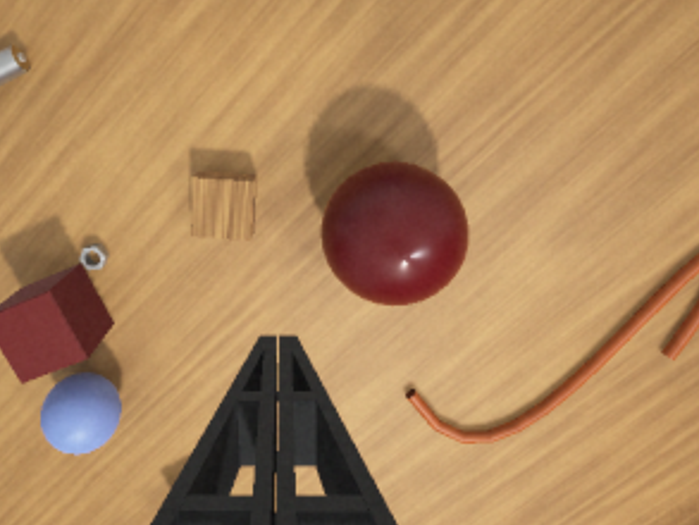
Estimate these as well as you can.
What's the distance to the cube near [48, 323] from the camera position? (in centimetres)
The depth is 24 centimetres.
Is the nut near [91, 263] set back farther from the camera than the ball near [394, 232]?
yes
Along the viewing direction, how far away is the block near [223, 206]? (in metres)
That's 0.25 metres.
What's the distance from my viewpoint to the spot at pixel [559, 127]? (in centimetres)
Maybe 27 centimetres.
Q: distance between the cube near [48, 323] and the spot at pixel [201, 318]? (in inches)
About 3 inches.
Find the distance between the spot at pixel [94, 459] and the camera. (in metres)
0.32 metres.
